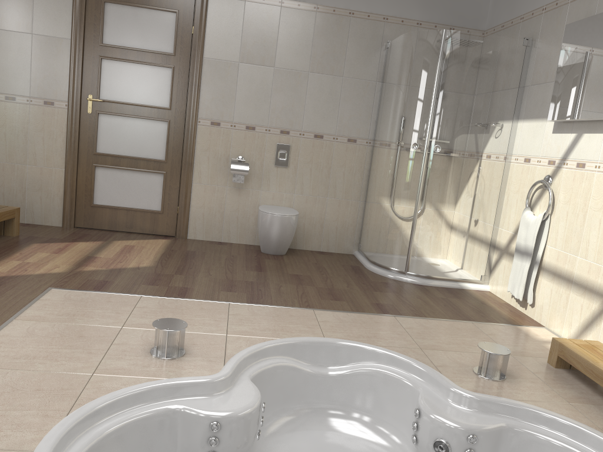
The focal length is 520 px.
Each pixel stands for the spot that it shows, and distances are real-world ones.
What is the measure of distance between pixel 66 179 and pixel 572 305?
3.95 m

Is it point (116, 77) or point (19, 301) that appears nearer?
point (19, 301)

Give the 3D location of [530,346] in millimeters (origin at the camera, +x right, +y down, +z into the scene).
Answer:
(1287, 678, 2939)

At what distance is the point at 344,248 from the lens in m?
4.84

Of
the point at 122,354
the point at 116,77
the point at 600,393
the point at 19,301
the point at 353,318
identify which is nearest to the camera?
the point at 122,354

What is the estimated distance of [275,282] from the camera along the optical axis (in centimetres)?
361

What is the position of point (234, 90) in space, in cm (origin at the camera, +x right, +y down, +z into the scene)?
(-58, -116, 449)

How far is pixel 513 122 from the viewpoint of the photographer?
3.91 meters

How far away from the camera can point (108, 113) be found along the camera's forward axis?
14.5ft

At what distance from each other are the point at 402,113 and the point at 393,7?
3.64 feet

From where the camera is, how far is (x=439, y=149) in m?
3.87

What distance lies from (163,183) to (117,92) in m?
0.86

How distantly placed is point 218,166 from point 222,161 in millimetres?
60

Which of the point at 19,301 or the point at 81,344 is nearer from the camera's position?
the point at 81,344

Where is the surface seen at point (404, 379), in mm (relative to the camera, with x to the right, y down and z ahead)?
(480, 720, 2441)

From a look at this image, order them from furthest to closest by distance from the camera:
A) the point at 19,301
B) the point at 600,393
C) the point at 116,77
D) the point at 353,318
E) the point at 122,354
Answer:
the point at 116,77 → the point at 353,318 → the point at 19,301 → the point at 600,393 → the point at 122,354

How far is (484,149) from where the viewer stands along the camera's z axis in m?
3.92

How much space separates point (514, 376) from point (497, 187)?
73.5 inches

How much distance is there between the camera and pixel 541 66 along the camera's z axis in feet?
12.1

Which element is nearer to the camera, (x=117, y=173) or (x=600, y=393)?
(x=600, y=393)

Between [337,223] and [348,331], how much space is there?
2051mm

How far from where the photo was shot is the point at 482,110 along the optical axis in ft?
12.7

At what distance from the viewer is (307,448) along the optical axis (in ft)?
7.83
